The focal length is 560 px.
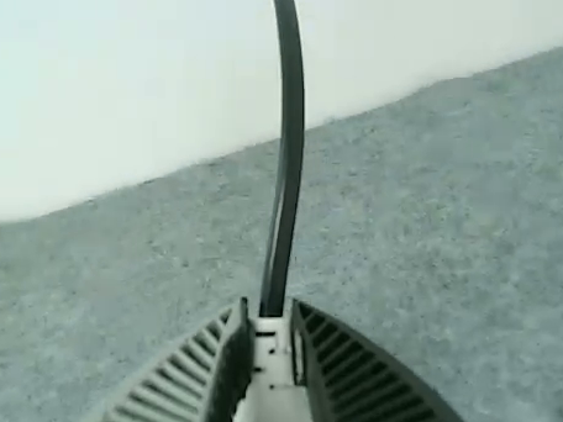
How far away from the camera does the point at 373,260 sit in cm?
35.2

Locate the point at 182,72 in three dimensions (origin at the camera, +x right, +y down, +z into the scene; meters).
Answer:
(-0.072, -0.101, 0.414)

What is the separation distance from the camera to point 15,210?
44.4 cm

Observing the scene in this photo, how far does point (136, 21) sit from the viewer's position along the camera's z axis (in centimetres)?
37.6

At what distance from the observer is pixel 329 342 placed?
111mm

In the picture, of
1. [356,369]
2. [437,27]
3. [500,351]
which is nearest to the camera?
[356,369]

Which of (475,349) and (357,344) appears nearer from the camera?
(357,344)

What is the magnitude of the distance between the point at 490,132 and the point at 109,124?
0.285 metres

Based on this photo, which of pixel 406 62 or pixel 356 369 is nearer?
pixel 356 369

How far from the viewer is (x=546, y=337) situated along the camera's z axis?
307mm

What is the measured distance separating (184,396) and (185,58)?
34.4 cm

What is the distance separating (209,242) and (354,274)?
0.332 ft

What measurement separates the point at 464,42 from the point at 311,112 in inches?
5.62

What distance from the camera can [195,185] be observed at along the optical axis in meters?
0.410

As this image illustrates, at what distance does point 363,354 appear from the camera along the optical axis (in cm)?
10.6

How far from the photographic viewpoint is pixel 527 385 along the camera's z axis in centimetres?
29.2

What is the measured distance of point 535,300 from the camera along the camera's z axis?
32.2 centimetres

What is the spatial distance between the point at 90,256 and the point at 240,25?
7.53 inches

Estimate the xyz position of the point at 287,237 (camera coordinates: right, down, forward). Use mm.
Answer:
(1, 6, 133)

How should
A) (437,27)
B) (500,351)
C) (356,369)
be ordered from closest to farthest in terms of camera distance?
(356,369), (500,351), (437,27)

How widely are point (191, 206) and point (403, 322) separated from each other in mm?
169

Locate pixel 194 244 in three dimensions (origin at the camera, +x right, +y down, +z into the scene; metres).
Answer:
(-0.058, 0.023, 0.378)
